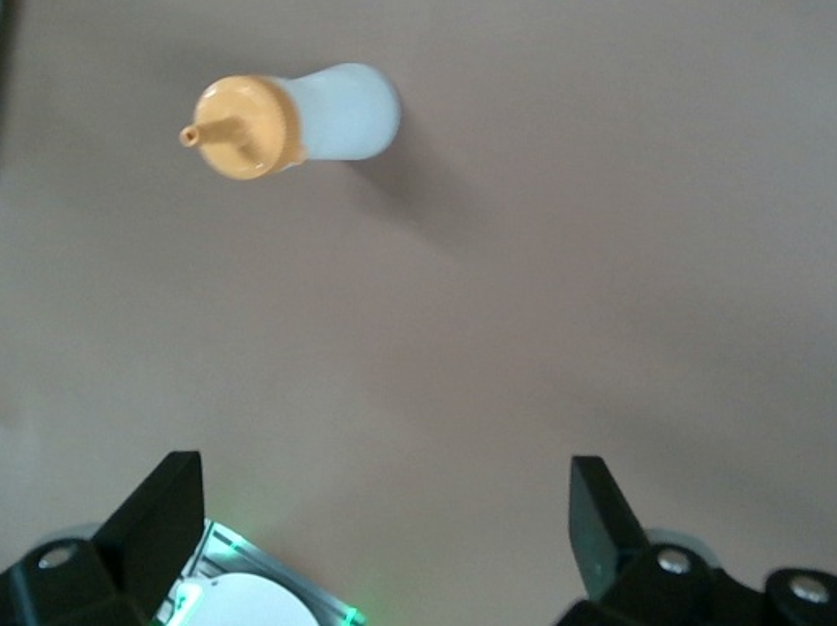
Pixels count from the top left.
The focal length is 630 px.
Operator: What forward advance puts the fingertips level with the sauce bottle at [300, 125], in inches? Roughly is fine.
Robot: 7 inches
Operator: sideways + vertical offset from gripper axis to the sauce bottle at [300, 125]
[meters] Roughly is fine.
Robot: Left by 0.06 meters, up by 0.10 meters
